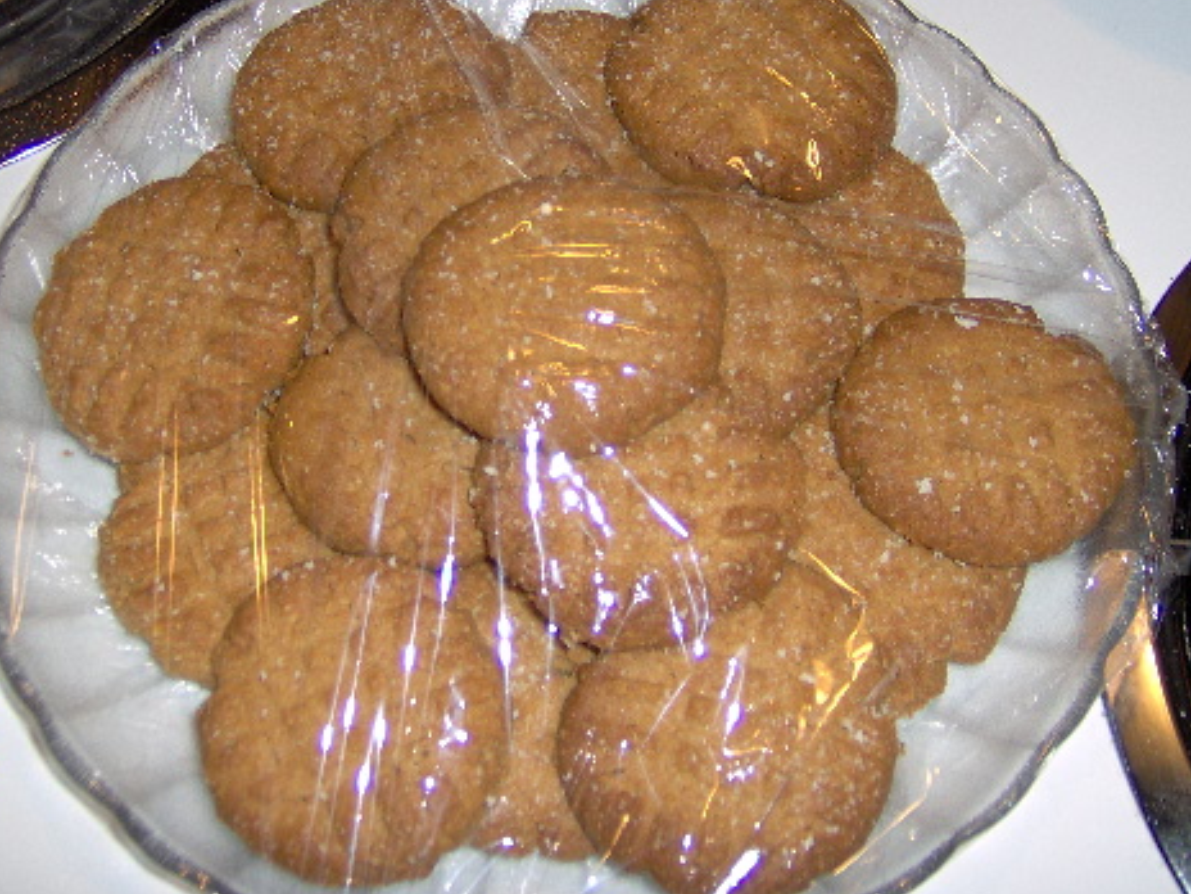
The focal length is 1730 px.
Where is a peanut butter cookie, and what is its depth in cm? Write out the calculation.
Location: (981, 430)
Endpoints: (843, 381), (1122, 481)
Span in the image = sqrt((1122 - 843)**2 + (481 - 381)**2) = 296 px
Physical span ~ 6.7 cm
Depth = focal length * physical span / span in the image = 1730 * 6.7 / 296 = 39.2 cm
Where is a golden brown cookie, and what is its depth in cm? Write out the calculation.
Location: (735, 748)
Endpoints: (586, 831), (876, 671)
Span in the image = sqrt((876 - 586)**2 + (831 - 671)**2) = 331 px
Physical span ~ 7.0 cm
Depth = focal length * physical span / span in the image = 1730 * 7.0 / 331 = 36.6 cm
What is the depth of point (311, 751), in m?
0.361
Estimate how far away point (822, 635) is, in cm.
37.7
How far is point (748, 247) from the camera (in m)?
0.399
